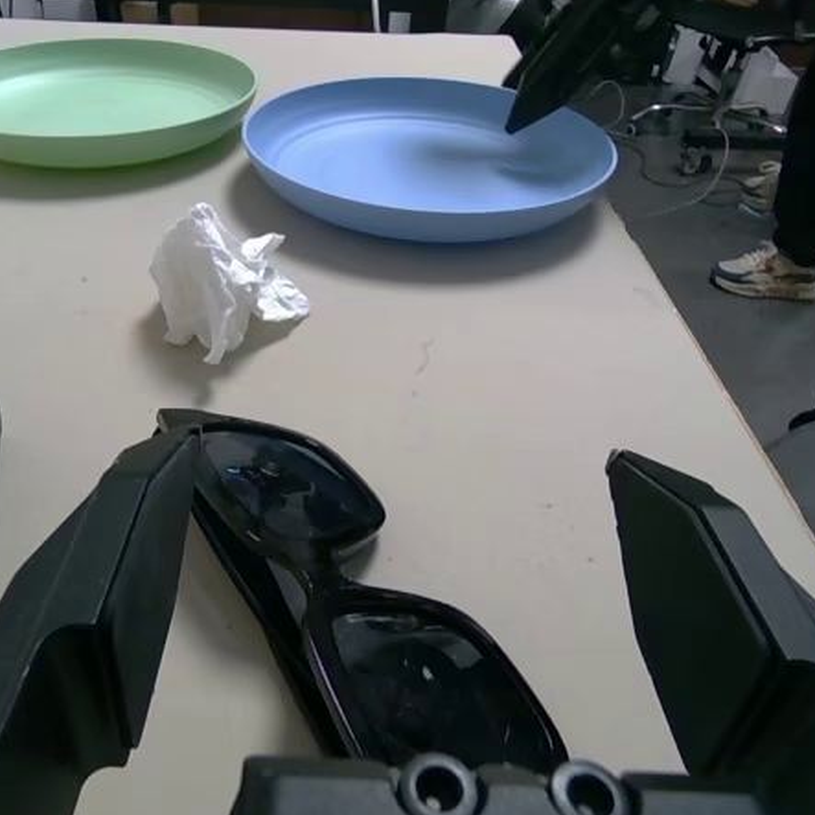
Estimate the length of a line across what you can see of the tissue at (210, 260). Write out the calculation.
True span ≈ 4.5 cm
Opposite edges: (186, 216), (246, 328)
Apparent span = √((246 − 186)² + (328 − 216)²) = 127 px
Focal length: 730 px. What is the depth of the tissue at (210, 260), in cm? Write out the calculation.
Depth = focal length × true span ÷ apparent span = 730 × 4.5 ÷ 127 = 25.9 cm
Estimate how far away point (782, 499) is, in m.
0.229
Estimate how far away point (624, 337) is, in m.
0.294
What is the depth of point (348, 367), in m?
0.274
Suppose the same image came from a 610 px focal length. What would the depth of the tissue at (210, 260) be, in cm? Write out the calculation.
Depth = focal length × true span ÷ apparent span = 610 × 4.5 ÷ 127 = 21.6 cm
